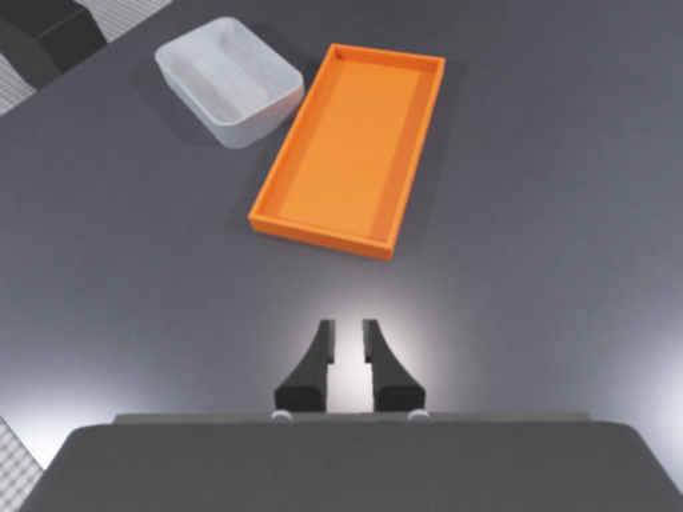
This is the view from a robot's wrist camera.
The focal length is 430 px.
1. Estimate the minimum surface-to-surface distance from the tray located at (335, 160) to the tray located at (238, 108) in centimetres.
0.5
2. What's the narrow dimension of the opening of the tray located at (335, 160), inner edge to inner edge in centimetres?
12.4
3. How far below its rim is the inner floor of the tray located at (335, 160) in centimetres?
1.7
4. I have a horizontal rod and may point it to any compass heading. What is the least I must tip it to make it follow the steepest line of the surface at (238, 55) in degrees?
0
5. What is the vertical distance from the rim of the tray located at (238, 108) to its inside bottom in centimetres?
2.9
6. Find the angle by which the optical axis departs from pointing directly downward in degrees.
30
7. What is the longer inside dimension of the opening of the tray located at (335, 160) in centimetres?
24.6
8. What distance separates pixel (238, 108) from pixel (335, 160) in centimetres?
14.1
